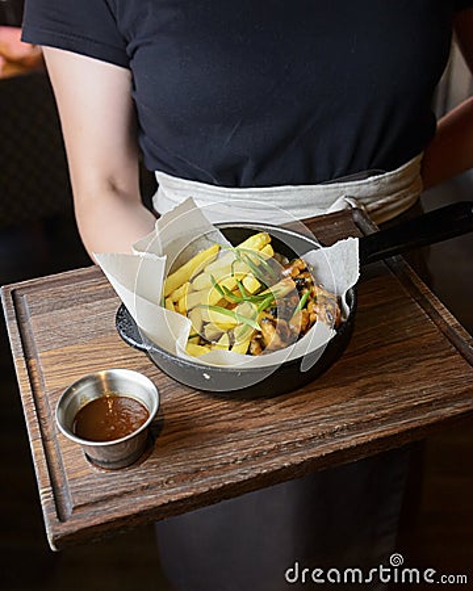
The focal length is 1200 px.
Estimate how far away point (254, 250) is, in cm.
89.8
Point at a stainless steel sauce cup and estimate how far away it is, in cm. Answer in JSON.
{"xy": [101, 389], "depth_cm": 83.2}
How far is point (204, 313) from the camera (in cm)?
84.6
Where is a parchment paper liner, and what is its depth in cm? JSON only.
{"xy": [184, 243], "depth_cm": 90.8}
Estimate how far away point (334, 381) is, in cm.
85.3
